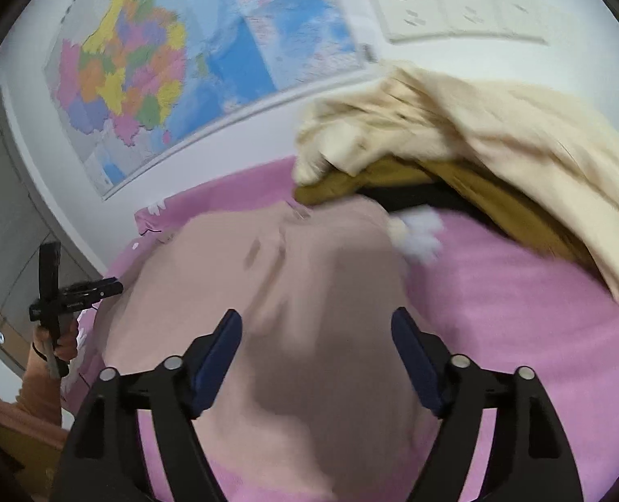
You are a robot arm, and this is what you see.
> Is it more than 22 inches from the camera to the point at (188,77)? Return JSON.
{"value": false}
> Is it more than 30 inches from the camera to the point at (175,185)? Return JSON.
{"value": false}
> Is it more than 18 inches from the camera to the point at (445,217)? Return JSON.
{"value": false}
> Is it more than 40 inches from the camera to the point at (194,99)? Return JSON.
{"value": false}
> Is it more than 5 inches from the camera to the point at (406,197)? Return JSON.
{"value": true}
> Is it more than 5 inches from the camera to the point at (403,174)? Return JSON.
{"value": true}
